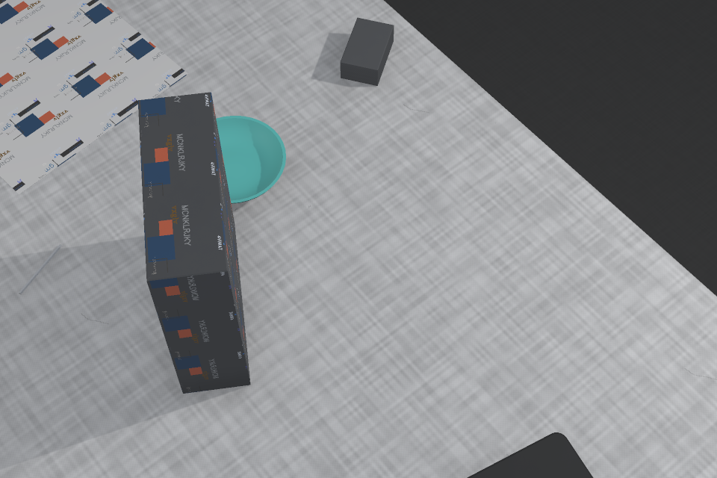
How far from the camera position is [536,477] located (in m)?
0.92

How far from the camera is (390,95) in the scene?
1144 mm

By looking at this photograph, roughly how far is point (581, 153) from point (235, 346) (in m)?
1.45

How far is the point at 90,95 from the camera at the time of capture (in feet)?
3.76

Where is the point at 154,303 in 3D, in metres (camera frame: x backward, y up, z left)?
(-0.837, -0.047, 0.149)

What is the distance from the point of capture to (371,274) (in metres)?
1.03

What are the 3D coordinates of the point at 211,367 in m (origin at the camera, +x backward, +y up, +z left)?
(-0.936, -0.105, 0.120)

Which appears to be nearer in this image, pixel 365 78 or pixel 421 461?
pixel 421 461

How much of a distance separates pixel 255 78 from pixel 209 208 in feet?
1.13

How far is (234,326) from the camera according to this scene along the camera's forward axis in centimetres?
88.2

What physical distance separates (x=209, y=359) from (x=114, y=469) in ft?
0.40

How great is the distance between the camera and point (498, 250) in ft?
3.43

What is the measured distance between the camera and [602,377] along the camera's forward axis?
977mm

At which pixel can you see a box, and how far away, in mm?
(367, 51), 1140 mm

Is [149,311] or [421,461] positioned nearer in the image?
[421,461]

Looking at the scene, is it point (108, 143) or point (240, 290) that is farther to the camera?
point (108, 143)

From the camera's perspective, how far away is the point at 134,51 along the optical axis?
1176mm

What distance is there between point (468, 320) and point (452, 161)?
0.17 metres
